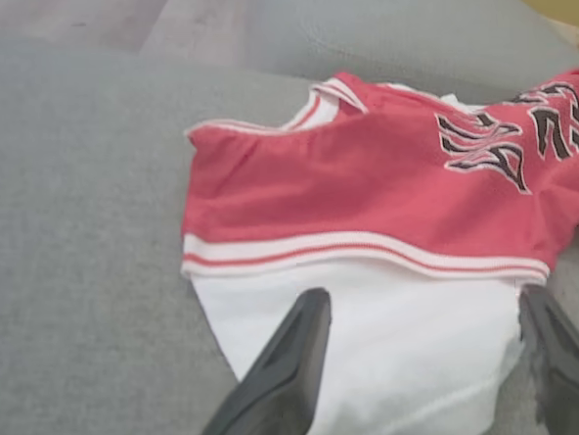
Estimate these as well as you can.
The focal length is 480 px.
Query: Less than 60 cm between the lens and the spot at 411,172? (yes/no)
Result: Yes.
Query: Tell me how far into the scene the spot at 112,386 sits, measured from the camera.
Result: The distance between the lens and the spot at 112,386 is 16.2 cm.
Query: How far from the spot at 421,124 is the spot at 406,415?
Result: Taking depth into account, the spot at 406,415 and the spot at 421,124 are 17.0 cm apart.
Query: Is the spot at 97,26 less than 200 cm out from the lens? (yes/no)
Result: Yes.
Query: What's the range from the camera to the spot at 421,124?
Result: The spot at 421,124 is at a depth of 26.1 cm.
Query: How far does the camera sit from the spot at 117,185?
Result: Relative to the camera, the spot at 117,185 sits at a depth of 23.7 cm.
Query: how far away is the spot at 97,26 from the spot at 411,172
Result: The distance separating the spot at 411,172 and the spot at 97,26 is roughly 125.7 cm.
